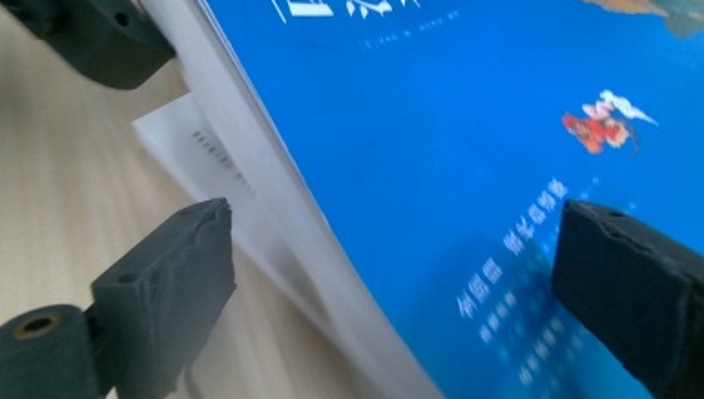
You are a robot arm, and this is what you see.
- If I'm looking through this camera, how far away is the cover near (482, 186)? In meters, please. Round it.
- 0.10 meters
- Judging from the image, how far is point (194, 168) from the cover near (482, 186)? In meters, please. Round it.
- 0.11 meters
- Which is nearer to the camera, would you say: point (33, 172) or point (245, 350)?
- point (245, 350)
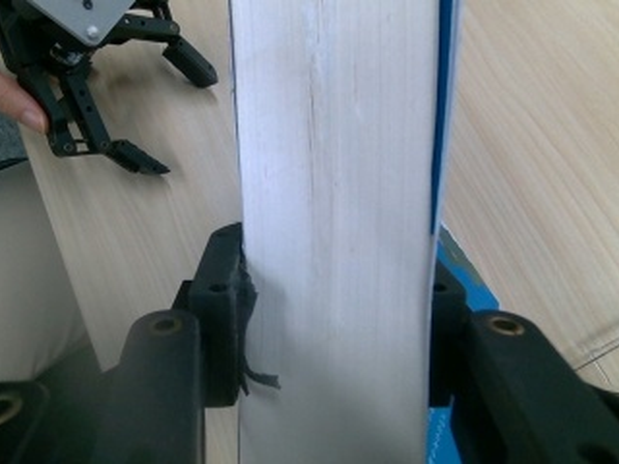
- If I'm looking through this camera, how far away is point (10, 43)? In meters, please. Round it.
- 0.22 meters
- Judging from the image, how far is point (10, 43) from point (496, 169)? In meters, please. Round it.
- 0.33 meters
- Which is nearer to the camera, would you say: point (387, 323) or point (496, 169)?
- point (387, 323)
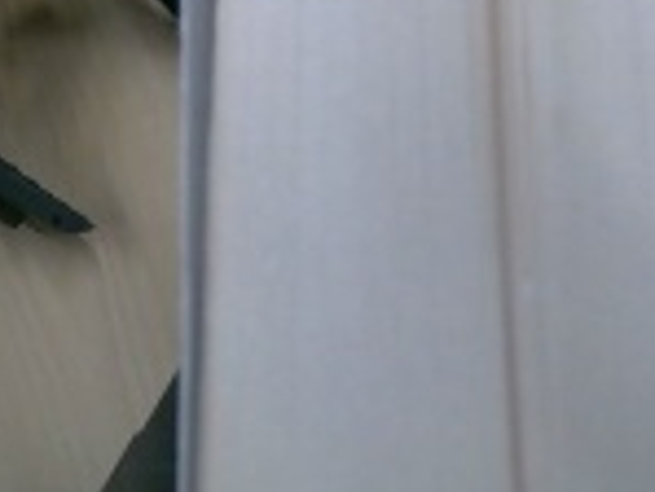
- If I'm looking through this camera, how far away is point (46, 90)? In meters, please. Round it.
- 0.35 meters
- Judging from the image, how far is point (129, 191) from point (98, 349)? In meters, please. Round it.
- 0.06 meters
- Which is nearer to the camera, would you say: point (19, 432) or point (10, 32)?
- point (19, 432)
